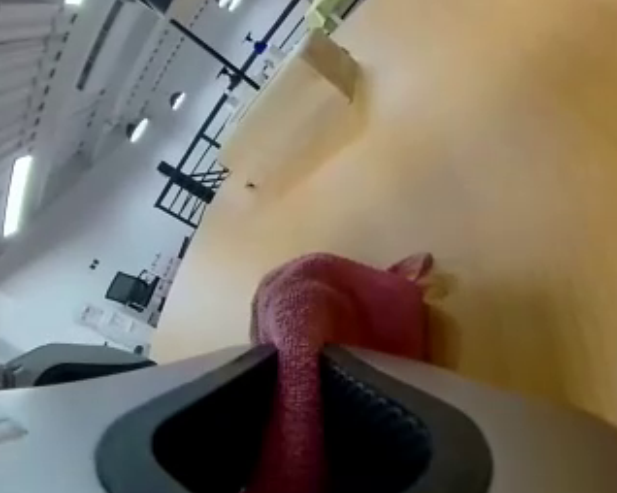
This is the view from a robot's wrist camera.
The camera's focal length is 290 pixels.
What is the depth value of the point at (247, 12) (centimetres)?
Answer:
394.8 cm
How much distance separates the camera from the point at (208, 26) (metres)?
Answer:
4.045 m
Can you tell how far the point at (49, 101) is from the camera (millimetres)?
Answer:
2668 mm
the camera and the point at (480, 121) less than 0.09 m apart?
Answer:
no
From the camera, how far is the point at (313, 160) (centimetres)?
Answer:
30.6 cm
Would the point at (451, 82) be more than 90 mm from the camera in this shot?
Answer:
yes
